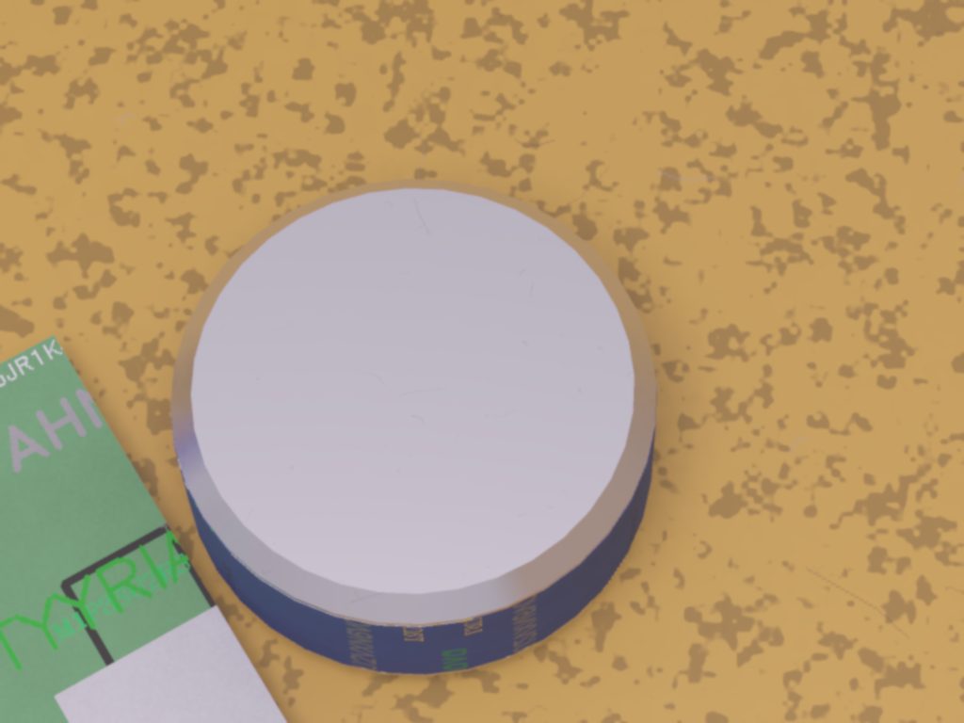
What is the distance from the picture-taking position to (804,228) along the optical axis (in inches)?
24.30

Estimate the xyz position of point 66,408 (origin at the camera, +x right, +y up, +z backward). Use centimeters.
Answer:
(-7.6, -0.8, -59.4)

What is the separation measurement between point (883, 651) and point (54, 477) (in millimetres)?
152

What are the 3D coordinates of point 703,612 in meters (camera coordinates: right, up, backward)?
(0.040, -0.045, -0.586)

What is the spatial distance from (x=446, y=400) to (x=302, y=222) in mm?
43

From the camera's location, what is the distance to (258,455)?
56.2cm

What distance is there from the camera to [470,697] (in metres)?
0.580

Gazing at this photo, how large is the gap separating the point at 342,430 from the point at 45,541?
0.199 ft

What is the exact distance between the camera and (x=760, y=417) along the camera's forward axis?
1.973ft

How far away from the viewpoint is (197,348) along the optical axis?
57.1 centimetres

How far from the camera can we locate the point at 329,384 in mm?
567

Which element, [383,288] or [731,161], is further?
[731,161]

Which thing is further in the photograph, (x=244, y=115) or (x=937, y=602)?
(x=244, y=115)

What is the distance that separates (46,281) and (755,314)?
133mm

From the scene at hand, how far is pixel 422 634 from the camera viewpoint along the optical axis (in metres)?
0.557

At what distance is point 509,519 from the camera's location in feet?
1.825

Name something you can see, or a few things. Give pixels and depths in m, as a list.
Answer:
- can (415,425): 0.564 m
